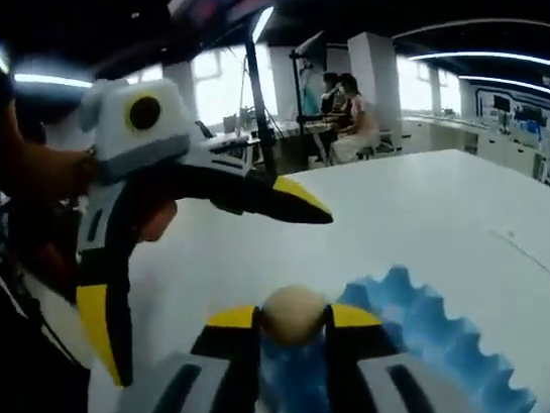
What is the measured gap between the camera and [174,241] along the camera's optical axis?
335mm

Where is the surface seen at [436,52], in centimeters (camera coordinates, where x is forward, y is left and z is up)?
(287.9, -373.6, 376.4)

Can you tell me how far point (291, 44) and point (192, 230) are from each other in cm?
478.5

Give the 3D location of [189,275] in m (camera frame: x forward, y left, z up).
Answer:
(0.251, 0.114, -0.089)

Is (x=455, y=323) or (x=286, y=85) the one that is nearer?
(x=455, y=323)

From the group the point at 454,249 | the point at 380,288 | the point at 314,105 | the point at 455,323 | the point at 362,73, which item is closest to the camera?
the point at 455,323

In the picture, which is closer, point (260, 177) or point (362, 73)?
point (260, 177)

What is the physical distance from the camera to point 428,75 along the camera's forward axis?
3654 mm

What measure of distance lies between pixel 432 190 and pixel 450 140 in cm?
285.5

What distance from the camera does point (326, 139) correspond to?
6.847 feet

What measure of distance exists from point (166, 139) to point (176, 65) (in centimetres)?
461.9

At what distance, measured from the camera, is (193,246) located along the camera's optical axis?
312 millimetres

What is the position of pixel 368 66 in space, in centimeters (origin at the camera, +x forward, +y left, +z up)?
(302.3, -168.3, 264.1)

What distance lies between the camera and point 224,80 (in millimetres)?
3553

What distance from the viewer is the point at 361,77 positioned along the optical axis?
3.315 meters

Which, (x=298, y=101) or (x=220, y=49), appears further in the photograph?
(x=220, y=49)

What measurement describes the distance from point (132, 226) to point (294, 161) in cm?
199.1

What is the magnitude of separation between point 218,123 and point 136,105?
423.3 centimetres

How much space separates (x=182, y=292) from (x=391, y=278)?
8.99 inches

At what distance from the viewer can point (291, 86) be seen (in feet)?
12.819

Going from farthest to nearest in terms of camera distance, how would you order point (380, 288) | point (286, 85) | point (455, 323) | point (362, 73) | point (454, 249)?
point (286, 85) > point (362, 73) > point (454, 249) > point (380, 288) > point (455, 323)

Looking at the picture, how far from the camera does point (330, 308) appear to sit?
103mm

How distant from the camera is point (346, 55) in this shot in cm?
371.2
